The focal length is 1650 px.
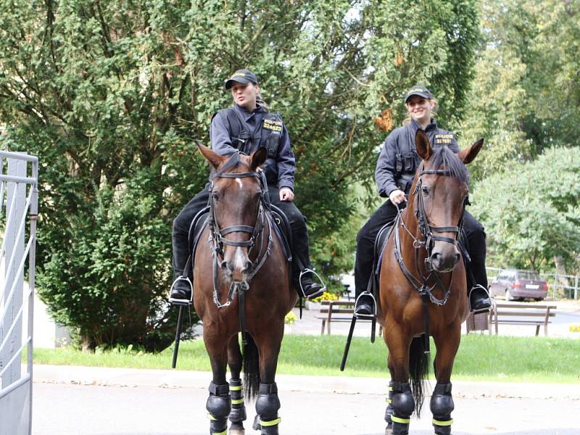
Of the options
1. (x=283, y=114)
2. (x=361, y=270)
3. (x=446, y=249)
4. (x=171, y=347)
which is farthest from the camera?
(x=171, y=347)

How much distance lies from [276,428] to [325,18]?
1238cm

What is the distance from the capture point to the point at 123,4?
84.2 feet

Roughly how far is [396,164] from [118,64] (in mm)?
10658

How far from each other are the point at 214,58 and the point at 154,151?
280 cm

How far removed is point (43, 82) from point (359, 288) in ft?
37.3

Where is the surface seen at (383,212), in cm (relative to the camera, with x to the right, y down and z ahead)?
(88, -4, 1564)

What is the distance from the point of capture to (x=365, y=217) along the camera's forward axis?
60.3 m

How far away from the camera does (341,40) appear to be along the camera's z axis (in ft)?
87.2

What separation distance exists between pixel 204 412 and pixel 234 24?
7.75 meters

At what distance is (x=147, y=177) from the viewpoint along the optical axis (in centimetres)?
2525

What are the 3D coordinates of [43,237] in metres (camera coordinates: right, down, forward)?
(-3.83, 0.31, 25.67)

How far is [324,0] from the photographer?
24.7 m

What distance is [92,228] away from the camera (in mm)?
25594

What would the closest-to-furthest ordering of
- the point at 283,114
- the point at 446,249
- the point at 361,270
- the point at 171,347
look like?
the point at 446,249
the point at 361,270
the point at 283,114
the point at 171,347

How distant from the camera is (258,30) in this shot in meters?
25.8

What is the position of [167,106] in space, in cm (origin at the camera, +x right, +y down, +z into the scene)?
(-193, -176, 2611)

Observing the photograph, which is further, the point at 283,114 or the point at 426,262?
the point at 283,114

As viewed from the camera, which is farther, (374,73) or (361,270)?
(374,73)

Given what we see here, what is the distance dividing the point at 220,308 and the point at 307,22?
13497 mm

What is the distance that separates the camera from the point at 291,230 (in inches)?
577

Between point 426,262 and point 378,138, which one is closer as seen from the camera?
point 426,262

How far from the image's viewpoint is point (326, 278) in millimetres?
67625
